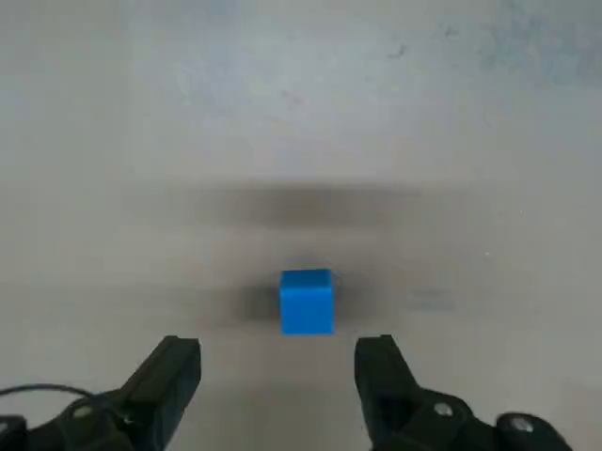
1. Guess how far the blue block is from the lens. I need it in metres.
Approximately 0.238 metres.
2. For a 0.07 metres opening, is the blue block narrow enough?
yep
